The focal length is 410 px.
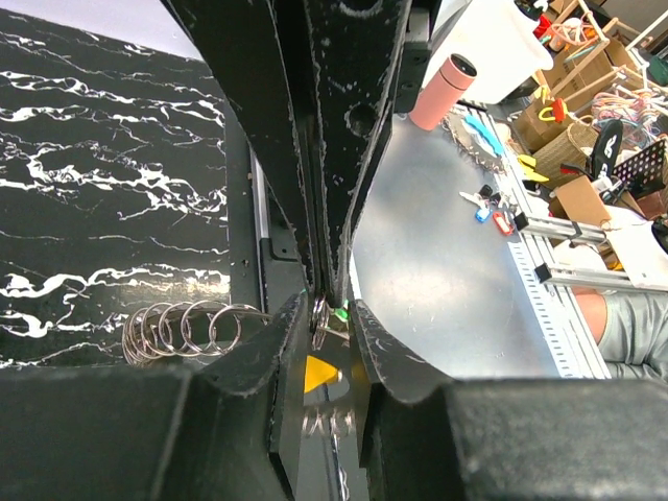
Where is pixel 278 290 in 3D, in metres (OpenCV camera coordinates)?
(-0.069, 0.044, 0.493)

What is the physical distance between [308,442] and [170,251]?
25.8 centimetres

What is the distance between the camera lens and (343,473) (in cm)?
41.6

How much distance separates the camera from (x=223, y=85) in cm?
9.9

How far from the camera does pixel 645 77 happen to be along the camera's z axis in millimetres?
2893

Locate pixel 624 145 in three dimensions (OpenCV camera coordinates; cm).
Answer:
(184.1, -69.2, 256.1)

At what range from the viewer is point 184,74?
1.993 feet

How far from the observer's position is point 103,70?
547mm

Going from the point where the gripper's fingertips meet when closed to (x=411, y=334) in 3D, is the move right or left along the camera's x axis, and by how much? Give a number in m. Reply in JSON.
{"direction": "right", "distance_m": 0.104}

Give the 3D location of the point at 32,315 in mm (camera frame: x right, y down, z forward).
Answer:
(-281, 57, 373)

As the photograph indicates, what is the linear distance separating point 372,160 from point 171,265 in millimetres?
358

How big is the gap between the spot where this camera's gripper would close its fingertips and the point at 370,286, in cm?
41.2

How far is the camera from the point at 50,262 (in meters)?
0.40

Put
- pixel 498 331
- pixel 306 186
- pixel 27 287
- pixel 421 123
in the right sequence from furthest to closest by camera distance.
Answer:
1. pixel 421 123
2. pixel 498 331
3. pixel 27 287
4. pixel 306 186

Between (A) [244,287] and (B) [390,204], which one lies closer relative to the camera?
(A) [244,287]

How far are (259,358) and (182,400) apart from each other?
5.3cm

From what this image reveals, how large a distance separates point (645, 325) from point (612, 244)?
0.18m

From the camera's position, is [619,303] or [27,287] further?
[619,303]

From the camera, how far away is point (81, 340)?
1.246 ft

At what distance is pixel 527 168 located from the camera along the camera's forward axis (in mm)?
2434

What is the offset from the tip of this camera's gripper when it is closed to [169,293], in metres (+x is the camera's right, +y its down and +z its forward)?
(-0.177, 0.023, 0.289)

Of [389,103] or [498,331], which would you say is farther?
[498,331]

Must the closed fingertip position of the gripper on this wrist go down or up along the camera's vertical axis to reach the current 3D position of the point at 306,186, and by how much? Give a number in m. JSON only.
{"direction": "up", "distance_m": 0.040}

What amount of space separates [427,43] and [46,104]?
53.7cm

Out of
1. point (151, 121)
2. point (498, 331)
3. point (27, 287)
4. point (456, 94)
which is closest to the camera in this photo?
point (27, 287)

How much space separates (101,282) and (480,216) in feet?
2.00

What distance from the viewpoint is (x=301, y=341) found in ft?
0.35
